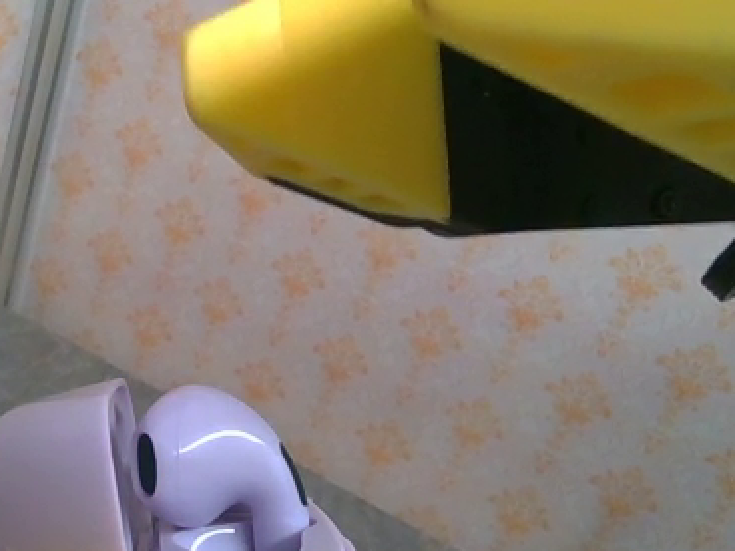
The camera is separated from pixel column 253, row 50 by 0.136 metres.
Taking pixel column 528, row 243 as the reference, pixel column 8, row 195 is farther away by 0.120 metres.
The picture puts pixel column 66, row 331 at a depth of 0.866 metres.
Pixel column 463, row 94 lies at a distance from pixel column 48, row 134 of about 0.764 metres.
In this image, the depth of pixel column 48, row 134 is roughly 0.826 metres.
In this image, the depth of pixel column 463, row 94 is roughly 0.165 metres.
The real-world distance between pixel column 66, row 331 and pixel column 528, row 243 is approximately 0.516 metres.
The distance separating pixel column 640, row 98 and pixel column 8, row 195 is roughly 0.858 metres.
